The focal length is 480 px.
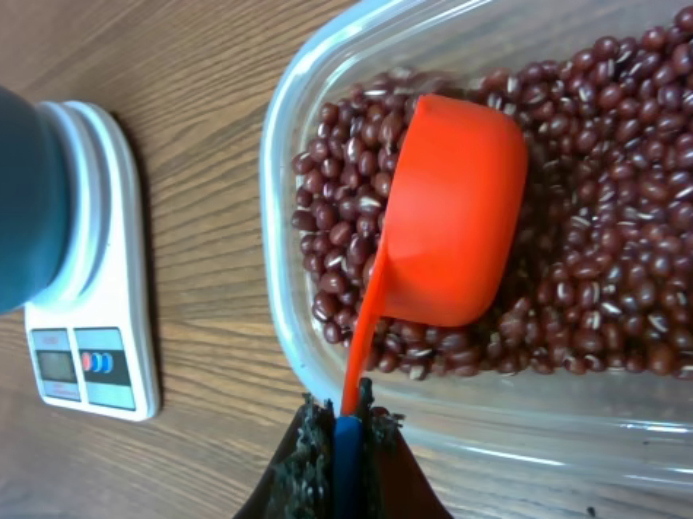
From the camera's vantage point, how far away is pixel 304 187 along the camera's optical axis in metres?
0.145

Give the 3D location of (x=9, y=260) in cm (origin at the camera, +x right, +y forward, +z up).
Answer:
(-18.7, 26.5, 0.0)

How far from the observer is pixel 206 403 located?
28.2cm

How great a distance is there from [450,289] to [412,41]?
6.9 cm

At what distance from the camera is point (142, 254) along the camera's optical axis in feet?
1.007

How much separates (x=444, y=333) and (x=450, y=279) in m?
0.030

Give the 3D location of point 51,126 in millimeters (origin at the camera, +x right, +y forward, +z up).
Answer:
(-181, 292, 82)

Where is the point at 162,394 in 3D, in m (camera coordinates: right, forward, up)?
(-0.119, 0.309, -0.087)

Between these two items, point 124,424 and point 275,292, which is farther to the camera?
point 124,424

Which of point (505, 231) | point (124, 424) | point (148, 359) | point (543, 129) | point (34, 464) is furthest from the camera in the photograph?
point (34, 464)

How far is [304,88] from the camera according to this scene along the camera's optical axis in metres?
0.137

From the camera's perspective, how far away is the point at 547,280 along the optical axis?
0.135m

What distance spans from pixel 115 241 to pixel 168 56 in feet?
0.400

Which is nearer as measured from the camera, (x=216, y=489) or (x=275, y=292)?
(x=275, y=292)

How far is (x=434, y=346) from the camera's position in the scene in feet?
0.468

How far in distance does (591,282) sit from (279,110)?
10.2cm

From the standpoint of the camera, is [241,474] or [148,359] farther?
[148,359]

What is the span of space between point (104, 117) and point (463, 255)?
0.947 ft

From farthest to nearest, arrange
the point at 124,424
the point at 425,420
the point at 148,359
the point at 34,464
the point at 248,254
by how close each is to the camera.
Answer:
the point at 34,464 → the point at 124,424 → the point at 148,359 → the point at 248,254 → the point at 425,420

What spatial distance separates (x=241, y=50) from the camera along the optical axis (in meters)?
0.261

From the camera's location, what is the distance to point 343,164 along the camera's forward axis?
142 mm

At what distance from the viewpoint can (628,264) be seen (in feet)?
0.418

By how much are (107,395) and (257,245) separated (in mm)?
164
